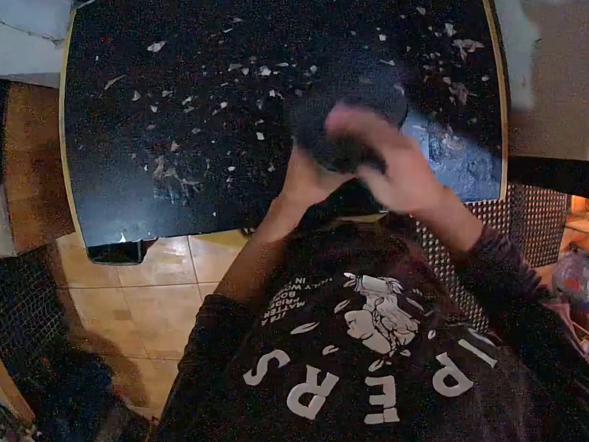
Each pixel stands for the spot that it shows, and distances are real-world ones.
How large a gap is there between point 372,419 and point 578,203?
7.919 ft

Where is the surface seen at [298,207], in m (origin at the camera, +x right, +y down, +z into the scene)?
(0.005, -0.020, 0.439)

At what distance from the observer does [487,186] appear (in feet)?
1.64

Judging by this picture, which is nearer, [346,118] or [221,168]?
[346,118]

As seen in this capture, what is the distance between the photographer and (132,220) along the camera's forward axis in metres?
0.50

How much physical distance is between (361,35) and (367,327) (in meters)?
0.46

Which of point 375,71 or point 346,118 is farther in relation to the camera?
point 375,71

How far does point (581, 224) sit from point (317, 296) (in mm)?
2483

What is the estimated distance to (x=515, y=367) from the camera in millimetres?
238

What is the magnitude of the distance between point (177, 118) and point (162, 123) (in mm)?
28

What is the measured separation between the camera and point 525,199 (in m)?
1.39

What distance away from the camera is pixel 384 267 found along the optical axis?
1.141ft

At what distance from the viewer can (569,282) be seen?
1432mm

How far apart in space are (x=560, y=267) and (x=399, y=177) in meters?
2.21

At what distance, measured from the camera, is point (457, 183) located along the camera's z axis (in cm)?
49.4

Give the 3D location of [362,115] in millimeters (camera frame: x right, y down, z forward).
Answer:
(74, -118, 305)

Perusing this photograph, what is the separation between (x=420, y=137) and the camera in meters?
0.47

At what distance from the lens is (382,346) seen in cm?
21.3

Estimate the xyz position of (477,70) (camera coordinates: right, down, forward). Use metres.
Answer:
(0.346, -0.300, 0.434)

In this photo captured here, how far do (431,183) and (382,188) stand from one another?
6.1 centimetres
